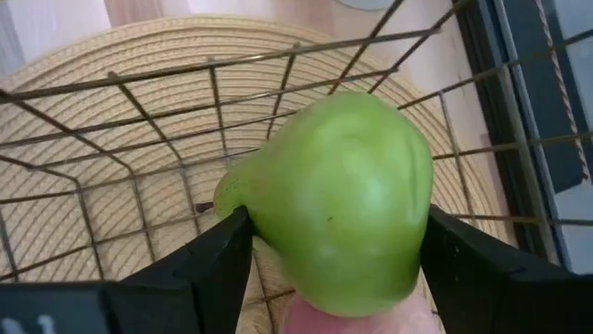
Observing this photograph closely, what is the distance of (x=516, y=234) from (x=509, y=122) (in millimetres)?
81

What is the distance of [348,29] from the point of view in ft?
0.65

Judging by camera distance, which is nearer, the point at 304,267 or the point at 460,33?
the point at 304,267

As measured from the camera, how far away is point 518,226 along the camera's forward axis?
0.21 metres

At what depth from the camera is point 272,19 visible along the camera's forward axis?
0.614 ft

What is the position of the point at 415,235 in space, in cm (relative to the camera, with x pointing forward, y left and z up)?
(8.5, -3.3, -1.9)

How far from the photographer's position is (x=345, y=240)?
81 millimetres

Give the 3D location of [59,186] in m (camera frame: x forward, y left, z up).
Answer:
(0.153, 0.122, -0.009)

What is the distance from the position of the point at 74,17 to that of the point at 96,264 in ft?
0.43

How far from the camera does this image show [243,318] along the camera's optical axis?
0.561 ft

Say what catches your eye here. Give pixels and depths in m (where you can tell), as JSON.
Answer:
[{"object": "green pear", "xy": [338, 194], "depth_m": 0.079}, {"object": "basket", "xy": [167, 130]}]

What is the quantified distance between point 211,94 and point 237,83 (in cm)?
1.6

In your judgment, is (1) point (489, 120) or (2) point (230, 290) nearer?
(2) point (230, 290)

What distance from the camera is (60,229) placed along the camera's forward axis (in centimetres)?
15.1

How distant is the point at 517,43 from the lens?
0.683ft

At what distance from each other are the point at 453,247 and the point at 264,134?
0.13 metres

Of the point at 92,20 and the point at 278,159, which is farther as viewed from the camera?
the point at 92,20

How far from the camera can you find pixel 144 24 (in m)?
0.17
